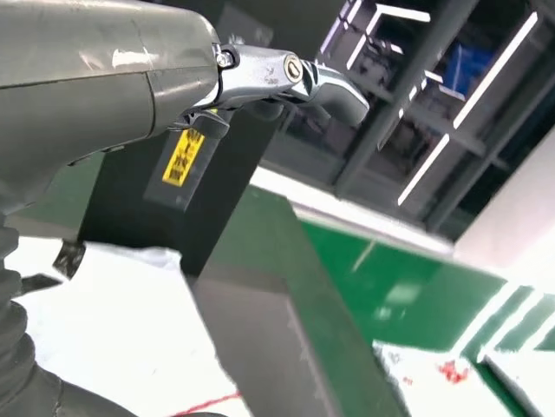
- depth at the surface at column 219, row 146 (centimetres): 38.4
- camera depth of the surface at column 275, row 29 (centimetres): 33.2
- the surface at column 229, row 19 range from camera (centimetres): 31.7
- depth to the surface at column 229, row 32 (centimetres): 32.3
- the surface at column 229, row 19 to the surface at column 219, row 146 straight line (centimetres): 12.0
